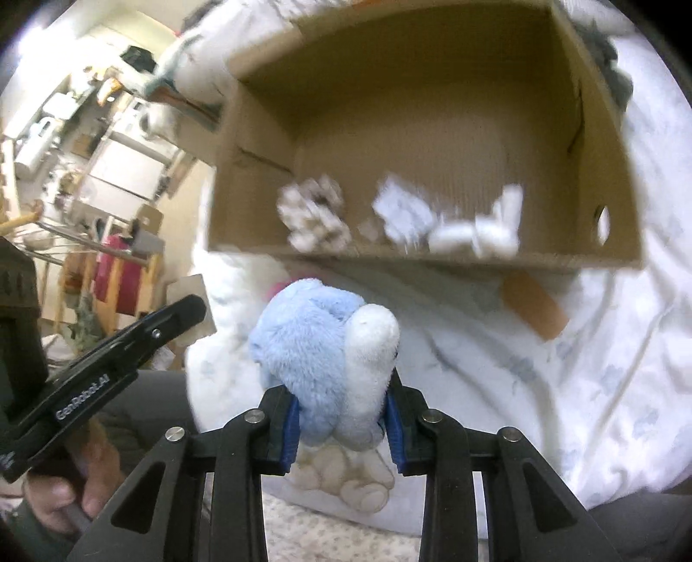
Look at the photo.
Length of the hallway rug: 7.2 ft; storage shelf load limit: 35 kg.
What's the depth to the spot @ (x=404, y=213), in metres? No need to be exact.
Answer: 0.20 m.
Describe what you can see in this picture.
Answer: A black gripper with blue pads holds a fluffy blue and white item above a patterned white sheet, with an open cardboard box containing small crumpled items beyond it and a cluttered room to the left.
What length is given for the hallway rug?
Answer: 7.2 ft
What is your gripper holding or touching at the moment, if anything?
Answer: It is holding a soft, fluffy light blue and white item.
Do you think the surface at (x=124, y=363) or the spot @ (x=313, y=215) is closer to the camera?
Answer: The surface at (x=124, y=363).
At what distance from the camera does the white knotted cloth @ (x=484, y=231) appear, in metres? No need to be exact.
Answer: 0.16 m.
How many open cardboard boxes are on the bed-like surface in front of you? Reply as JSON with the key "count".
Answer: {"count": 1}
